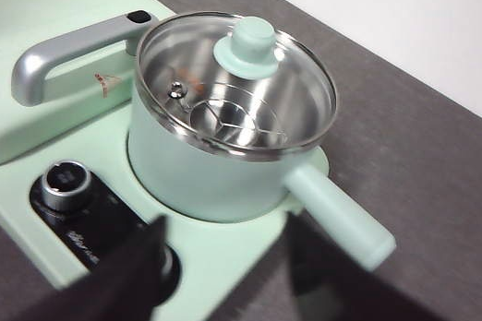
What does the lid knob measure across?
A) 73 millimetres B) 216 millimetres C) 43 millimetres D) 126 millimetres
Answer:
C
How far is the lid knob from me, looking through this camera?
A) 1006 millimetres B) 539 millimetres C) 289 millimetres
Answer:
C
